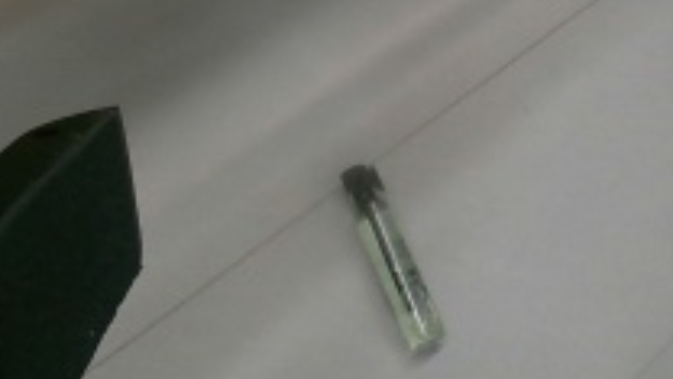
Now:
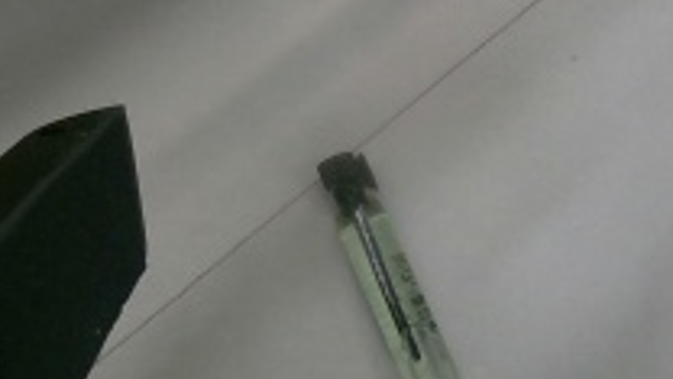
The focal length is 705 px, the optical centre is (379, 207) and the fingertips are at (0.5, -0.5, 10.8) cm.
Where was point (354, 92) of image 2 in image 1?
[367, 126]
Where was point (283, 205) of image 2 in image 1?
[309, 207]
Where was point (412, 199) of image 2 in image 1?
[410, 202]
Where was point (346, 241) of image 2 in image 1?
[361, 230]
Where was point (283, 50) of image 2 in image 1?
[314, 96]
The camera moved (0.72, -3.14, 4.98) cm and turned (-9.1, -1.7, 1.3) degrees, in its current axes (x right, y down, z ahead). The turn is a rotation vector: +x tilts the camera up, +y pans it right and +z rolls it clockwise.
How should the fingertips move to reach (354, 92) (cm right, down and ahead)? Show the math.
Same point in image 1: (367, 126)
Lens distortion: small
With the camera's turn undone = (367, 126) rotated by (9.1, 1.7, -1.3) degrees = (385, 10)
Shift in y = 10 - 92 = -82 px
Pixels from centre = 10 - 207 = -197 px
Depth = (focal length × move down - pixels from centre × move ahead) / shift = (705 × (-3.14) - (-197) × 4.98) / (-82) = (-2213.7 - (-981.06)) / (-82) = -1232.64 / (-82) = 15.0 cm
Right of the camera = (x - centre x) × depth / focal length = (354 - 379) × 15.0 / 705 = -0.5 cm
Down from the camera = (y - centre y) × depth / focal length = (92 - 207) × 15.0 / 705 = -2.4 cm
Offset = (right, down, depth) - fingertips = (-0.5, -2.4, 15.0) - (0.5, -0.5, 10.8) = (-1.0, -1.9, 4.2) cm
Between the fingers? no
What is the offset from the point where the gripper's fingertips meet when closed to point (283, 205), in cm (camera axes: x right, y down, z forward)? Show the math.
Same point in image 1: (309, 207)
Lens distortion: small
With the camera's turn undone = (309, 207) rotated by (9.1, 1.7, -1.3) degrees = (328, 96)
Shift in y = 96 - 205 = -109 px
Pixels from centre = 96 - 207 = -111 px
Depth = (focal length × move down - pixels from centre × move ahead) / shift = (705 × (-3.14) - (-111) × 4.98) / (-109) = (-2213.7 - (-552.78)) / (-109) = -1660.92 / (-109) = 15.2 cm
Right of the camera = (x - centre x) × depth / focal length = (283 - 379) × 15.2 / 705 = -2.1 cm
Down from the camera = (y - centre y) × depth / focal length = (205 - 207) × 15.2 / 705 = 0.0 cm
Offset = (right, down, depth) - fingertips = (-2.1, 0.0, 15.2) - (0.5, -0.5, 10.8) = (-2.6, 0.5, 4.4) cm
Between the fingers? no
